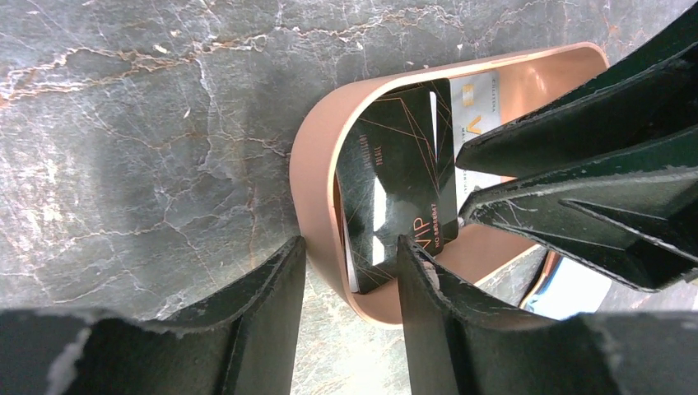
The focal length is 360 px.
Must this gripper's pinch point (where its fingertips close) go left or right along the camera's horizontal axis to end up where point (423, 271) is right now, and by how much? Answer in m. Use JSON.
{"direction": "right", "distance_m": 0.021}

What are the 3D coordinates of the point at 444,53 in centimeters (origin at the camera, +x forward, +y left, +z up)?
(18.4, -4.7, 7.5)

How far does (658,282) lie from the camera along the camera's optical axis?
0.137 metres

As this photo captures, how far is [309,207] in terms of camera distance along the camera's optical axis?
5.07 inches

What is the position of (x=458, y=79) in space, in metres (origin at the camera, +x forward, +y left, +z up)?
(0.181, -0.053, 0.061)

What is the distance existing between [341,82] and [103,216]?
0.104 m

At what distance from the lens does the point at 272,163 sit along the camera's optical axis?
0.148 metres

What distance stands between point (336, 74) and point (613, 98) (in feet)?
0.360

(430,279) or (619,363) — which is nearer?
(619,363)

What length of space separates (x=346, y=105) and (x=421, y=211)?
0.246 feet

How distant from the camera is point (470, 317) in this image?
6.6 cm

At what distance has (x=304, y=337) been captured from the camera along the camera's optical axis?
0.176 m

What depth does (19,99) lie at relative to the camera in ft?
0.336

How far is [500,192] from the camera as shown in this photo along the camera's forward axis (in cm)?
13.7

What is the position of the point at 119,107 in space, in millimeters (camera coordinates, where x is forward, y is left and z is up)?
(115, 77, 30)

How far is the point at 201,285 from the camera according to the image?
0.143m

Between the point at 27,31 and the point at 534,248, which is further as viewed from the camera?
the point at 534,248

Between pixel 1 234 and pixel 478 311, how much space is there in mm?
137

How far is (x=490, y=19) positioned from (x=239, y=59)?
144 mm

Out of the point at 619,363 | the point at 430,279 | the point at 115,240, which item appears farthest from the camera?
the point at 115,240

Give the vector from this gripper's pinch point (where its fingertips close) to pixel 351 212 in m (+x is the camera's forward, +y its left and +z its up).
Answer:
(0.002, -0.001, 0.013)

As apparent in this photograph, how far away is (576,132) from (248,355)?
151mm

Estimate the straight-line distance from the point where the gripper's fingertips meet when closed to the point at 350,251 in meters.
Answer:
0.008

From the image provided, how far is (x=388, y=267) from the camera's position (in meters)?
0.170

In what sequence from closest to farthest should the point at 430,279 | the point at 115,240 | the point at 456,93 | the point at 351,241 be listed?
the point at 430,279
the point at 115,240
the point at 351,241
the point at 456,93

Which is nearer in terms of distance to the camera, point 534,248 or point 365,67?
point 365,67

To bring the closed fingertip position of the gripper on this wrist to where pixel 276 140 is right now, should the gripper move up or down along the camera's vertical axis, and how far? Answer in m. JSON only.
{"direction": "up", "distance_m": 0.043}
